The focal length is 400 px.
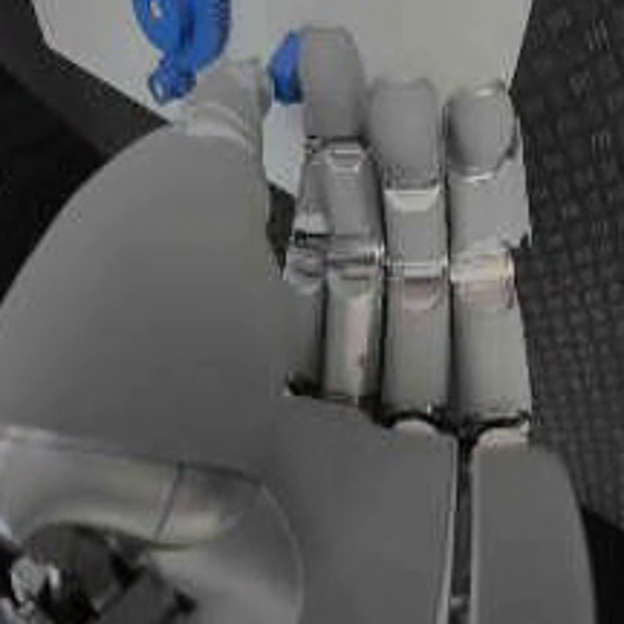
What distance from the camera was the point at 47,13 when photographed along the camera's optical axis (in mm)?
242

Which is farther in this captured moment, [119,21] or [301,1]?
[119,21]

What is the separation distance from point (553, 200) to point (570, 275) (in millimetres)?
29

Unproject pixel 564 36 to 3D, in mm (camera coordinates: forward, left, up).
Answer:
(91, -77, 57)

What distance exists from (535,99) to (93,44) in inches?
11.17

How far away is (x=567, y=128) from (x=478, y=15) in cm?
4.1

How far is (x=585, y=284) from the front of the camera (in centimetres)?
13.8

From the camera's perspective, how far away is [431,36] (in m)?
0.111

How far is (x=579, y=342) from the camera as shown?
0.155m

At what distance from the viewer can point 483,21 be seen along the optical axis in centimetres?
10.0

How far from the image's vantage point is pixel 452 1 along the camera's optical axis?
10.0 cm

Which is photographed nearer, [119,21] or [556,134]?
[556,134]

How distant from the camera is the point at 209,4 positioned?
13.4cm

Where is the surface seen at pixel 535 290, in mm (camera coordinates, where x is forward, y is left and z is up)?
(156, -94, 2)

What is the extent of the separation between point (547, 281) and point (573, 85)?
0.068m

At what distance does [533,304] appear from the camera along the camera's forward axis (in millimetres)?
162

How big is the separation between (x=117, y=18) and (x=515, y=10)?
0.224m

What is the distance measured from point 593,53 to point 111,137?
0.369 m

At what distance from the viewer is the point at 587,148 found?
107 mm

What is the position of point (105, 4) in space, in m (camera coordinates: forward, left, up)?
(0.191, 0.130, 0.151)
